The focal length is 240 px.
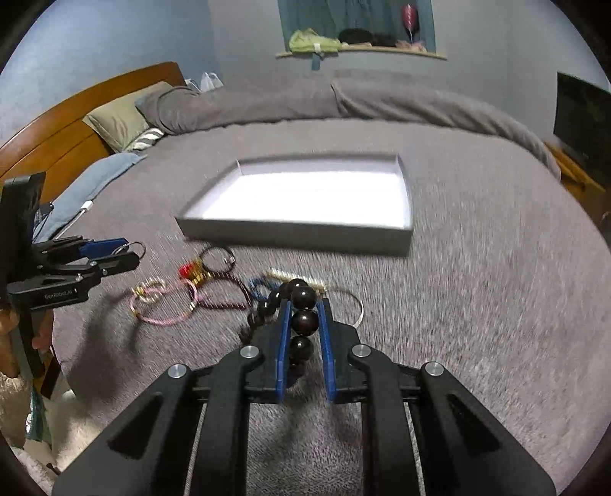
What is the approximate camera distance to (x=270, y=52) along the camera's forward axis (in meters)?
1.698

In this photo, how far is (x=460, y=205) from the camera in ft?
0.880

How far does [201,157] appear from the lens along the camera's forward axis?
23.38 inches

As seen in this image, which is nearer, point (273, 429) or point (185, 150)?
point (273, 429)

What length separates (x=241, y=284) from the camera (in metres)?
0.226

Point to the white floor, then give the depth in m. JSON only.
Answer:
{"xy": [305, 198], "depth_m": 0.332}

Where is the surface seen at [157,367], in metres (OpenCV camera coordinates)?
(-0.134, 0.109, 0.167)

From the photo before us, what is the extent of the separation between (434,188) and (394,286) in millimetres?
205

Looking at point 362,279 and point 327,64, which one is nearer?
point 362,279

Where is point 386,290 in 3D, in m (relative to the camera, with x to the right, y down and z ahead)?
(0.074, 0.036, 0.197)

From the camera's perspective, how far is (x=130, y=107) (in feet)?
2.928

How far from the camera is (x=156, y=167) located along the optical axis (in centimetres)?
63.9

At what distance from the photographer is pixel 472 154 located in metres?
0.398

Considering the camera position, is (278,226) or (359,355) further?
(278,226)

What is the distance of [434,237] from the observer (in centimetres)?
23.4

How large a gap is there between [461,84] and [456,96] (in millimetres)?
1664

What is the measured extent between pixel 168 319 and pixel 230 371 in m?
0.176

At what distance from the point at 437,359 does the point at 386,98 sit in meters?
0.739
